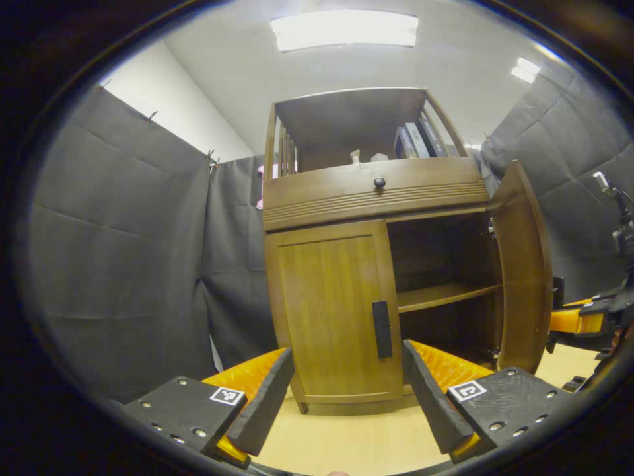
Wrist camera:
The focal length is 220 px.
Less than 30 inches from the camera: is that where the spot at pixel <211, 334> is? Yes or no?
no
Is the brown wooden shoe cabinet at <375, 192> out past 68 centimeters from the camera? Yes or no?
no
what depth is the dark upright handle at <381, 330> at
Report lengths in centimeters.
about 38.3 centimeters
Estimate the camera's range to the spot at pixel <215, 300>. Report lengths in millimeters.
about 992 millimeters
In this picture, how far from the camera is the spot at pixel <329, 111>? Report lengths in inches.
about 27.6 inches
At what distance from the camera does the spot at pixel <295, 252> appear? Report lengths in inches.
about 17.6 inches
